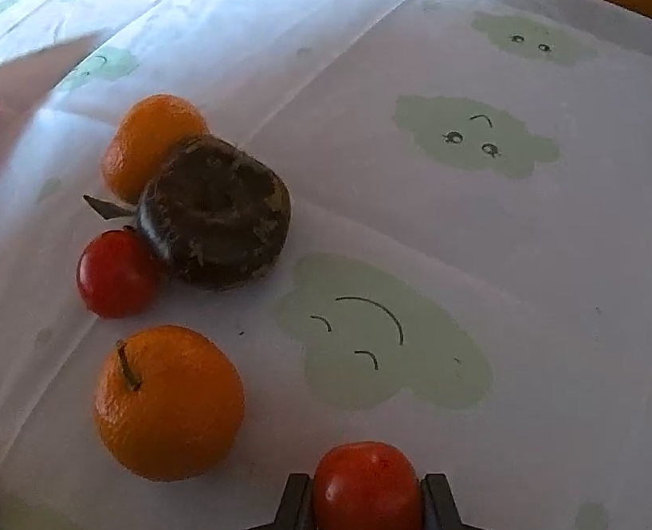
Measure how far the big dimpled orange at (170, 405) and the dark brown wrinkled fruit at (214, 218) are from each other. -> about 5.6 centimetres
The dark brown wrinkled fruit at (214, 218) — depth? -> about 13.8 centimetres
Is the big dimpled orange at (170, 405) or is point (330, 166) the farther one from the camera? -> point (330, 166)
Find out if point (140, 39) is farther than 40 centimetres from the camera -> nope
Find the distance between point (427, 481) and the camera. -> about 10.4 centimetres
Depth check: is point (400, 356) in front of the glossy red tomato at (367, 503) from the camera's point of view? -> nope
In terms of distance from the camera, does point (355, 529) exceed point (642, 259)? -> nope
